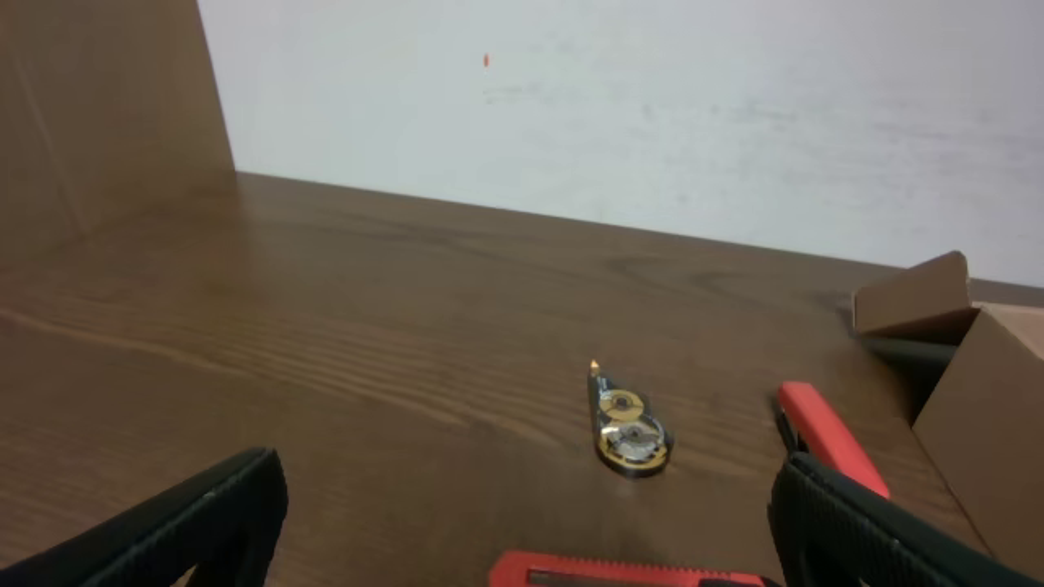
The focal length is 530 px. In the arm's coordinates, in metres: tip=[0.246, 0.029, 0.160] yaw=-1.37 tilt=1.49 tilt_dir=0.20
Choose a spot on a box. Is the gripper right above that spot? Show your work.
Box: pixel (981, 418)
Going straight down, the gripper lands: below the picture
Error right in the picture ≈ 0.264 m
Error up in the picture ≈ 0.155 m
Picture right, in the arm's axes = (cos(yaw), sin(yaw)) = (cos(-1.37), sin(-1.37)) = (0.199, -0.980)
Picture up, in the arm's axes = (-sin(yaw), cos(yaw)) = (0.980, 0.199)
Move = error right × picture right + error up × picture up = 0.264 × (0.199, -0.980) + 0.155 × (0.980, 0.199) = (0.204, -0.228) m
Goal = tip + move = (0.246, 0.029) + (0.204, -0.228) = (0.450, -0.199) m
Distance to move = √(0.204² + (-0.228)²) = 0.306 m
Lined up (within 0.02 m)? 0.306 ≥ 0.02, so no
